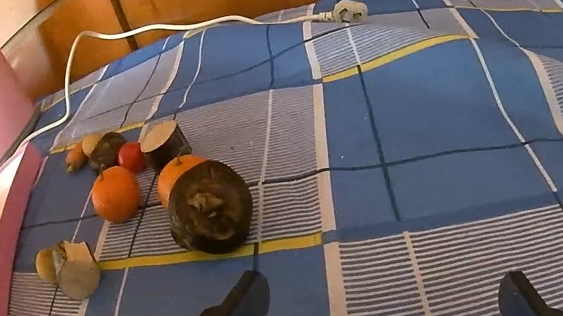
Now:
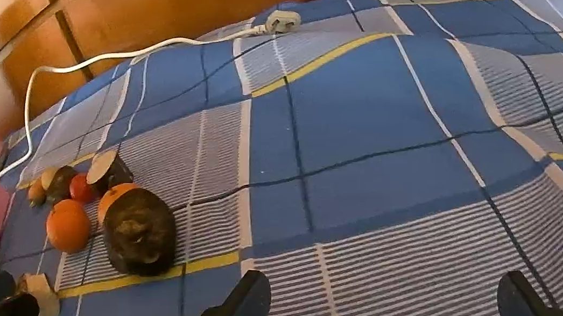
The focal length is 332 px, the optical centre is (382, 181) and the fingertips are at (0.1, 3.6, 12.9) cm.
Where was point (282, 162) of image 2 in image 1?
[362, 149]
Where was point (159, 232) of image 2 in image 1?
[236, 208]
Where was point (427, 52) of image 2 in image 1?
[501, 59]
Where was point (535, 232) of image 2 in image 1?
out of view
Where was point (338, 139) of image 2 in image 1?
[418, 132]
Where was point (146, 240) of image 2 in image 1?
[221, 215]
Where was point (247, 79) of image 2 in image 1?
[318, 64]
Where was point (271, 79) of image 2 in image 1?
[344, 66]
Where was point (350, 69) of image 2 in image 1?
[425, 65]
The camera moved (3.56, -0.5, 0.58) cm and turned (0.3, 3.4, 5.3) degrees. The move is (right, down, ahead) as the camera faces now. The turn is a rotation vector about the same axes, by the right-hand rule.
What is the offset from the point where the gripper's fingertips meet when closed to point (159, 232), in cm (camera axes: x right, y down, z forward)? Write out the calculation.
Match in image 1: (236, 208)
Lens distortion: too large to triangulate
Estimated depth ≈ 14.0 cm
Right of the camera ≈ -11.4 cm
Down from the camera ≈ 2.6 cm
Offset = (right, down, depth) - fingertips = (-11.4, 2.6, 14.0) - (0.1, 3.6, 12.9) = (-11.5, -1.0, 1.1) cm
Would the fingertips close on that exact spot? no
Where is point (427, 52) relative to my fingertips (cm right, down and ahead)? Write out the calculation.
Match in image 1: (501, 59)
Lens distortion: too large to triangulate
Estimated depth ≈ 22.4 cm
Right of the camera ≈ 3.2 cm
Down from the camera ≈ -9.2 cm
Offset = (right, down, depth) - fingertips = (3.2, -9.2, 22.4) - (0.1, 3.6, 12.9) = (3.1, -12.8, 9.5) cm
Would the fingertips close on that exact spot? no
